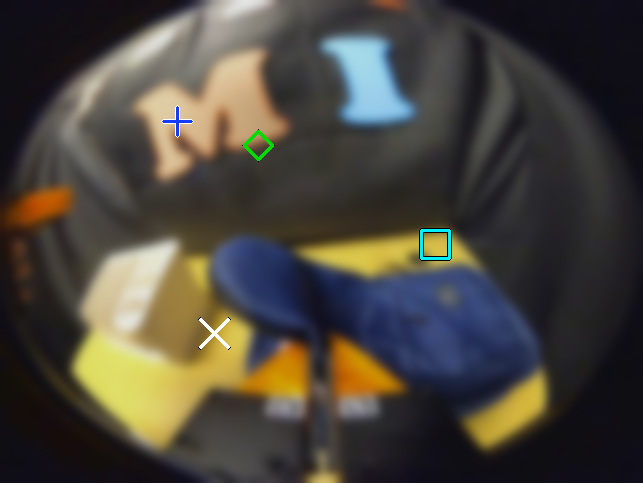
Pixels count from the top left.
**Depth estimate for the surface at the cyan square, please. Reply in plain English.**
That's 19.5 inches.

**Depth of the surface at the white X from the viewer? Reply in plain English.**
I'd say 15.0 inches.

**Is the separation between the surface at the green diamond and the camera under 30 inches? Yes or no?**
Yes

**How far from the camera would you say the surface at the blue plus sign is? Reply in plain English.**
The surface at the blue plus sign sits about 14.0 inches away.

